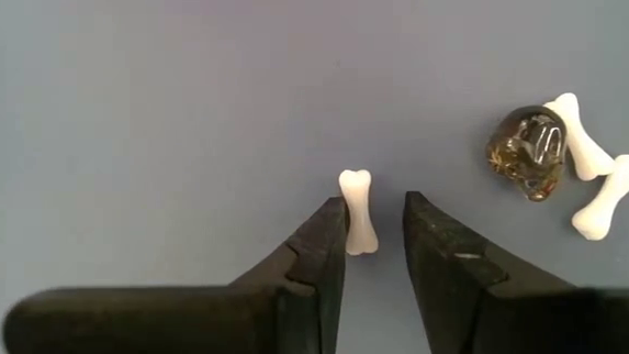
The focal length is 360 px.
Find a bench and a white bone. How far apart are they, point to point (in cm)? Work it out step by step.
Bench: at (154, 95), depth ≈ 11.3 cm
White bone: at (358, 211), depth ≈ 10.4 cm
Gap in the image plane ≈ 7.4 cm
Depth gap = 11.3 − 10.4 = 0.9 cm
Straight-line distance = √(gap in the image plane² + depth gap²) = √(7.4² + 0.9²) = 7.5 cm
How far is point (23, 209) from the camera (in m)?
0.120
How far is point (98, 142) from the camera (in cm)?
11.6
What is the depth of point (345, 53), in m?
0.106
